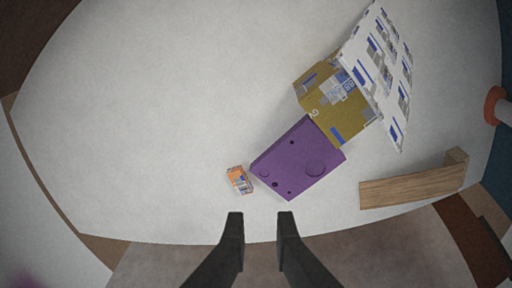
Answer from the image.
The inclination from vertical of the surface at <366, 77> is 42°.
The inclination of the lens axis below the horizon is 62°.
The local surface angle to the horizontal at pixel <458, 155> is 90°.
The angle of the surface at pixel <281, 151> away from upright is 90°.
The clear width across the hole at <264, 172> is 18 mm.
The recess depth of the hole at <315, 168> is 5 mm.
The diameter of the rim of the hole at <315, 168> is 34 mm.
